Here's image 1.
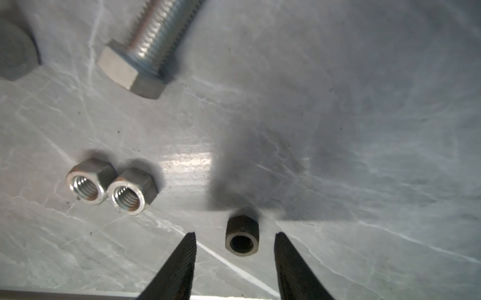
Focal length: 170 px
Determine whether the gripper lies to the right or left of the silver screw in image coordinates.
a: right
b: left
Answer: a
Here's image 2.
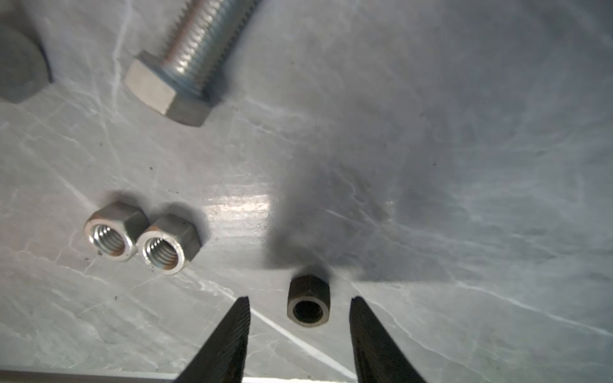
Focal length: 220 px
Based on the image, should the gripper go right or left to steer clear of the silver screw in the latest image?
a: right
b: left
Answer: a
